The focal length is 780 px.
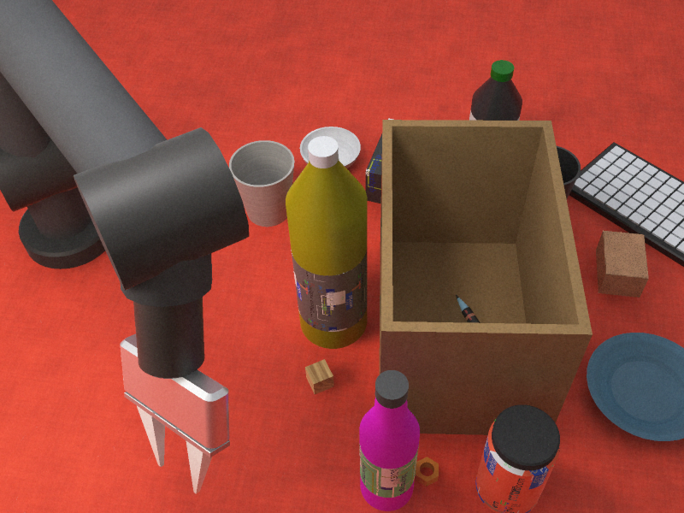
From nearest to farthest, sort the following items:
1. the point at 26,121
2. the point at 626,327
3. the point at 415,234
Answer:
the point at 26,121 → the point at 626,327 → the point at 415,234

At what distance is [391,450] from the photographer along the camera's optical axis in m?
0.745

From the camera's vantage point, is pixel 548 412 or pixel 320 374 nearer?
pixel 548 412

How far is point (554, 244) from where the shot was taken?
85.1 centimetres

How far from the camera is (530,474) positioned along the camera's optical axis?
29.90 inches

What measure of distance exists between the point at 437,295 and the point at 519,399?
228 millimetres

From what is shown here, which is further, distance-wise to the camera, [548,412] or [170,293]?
[548,412]

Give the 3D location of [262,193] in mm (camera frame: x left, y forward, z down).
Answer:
(107, 1051, -85)

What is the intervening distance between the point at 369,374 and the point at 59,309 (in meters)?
0.426

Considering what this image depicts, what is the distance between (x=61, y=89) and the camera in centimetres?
63.3

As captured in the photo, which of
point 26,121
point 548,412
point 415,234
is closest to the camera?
point 548,412

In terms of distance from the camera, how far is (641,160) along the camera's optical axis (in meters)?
1.162

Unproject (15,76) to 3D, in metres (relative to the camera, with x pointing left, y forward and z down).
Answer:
(0.274, 0.655, -0.151)

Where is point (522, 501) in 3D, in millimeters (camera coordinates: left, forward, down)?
(-189, 812, 256)

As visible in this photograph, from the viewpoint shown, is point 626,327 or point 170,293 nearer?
point 170,293

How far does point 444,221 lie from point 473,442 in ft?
0.996

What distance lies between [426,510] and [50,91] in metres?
0.576

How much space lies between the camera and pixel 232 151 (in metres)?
1.220

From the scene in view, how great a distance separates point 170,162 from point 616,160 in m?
0.792

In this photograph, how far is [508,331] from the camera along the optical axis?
74.2 cm

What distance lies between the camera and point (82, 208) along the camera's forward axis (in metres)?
1.063

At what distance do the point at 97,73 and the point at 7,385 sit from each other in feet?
1.635

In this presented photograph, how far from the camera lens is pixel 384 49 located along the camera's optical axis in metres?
1.372
